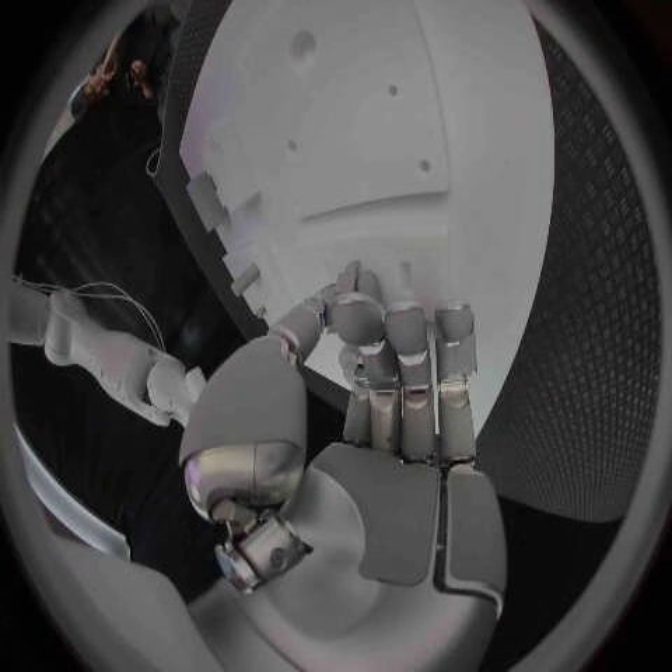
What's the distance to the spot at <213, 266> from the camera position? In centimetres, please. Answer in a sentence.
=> Relative to the camera, the spot at <213, 266> sits at a depth of 41.4 centimeters.
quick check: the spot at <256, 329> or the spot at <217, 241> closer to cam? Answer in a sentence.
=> Of the spot at <256, 329> and the spot at <217, 241>, the shallower in depth is the spot at <217, 241>.
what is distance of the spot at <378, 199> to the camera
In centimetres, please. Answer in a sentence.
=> The camera is separated from the spot at <378, 199> by 10.0 centimeters.
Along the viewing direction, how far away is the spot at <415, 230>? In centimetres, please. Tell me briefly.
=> The depth at the spot at <415, 230> is 9.5 centimeters.
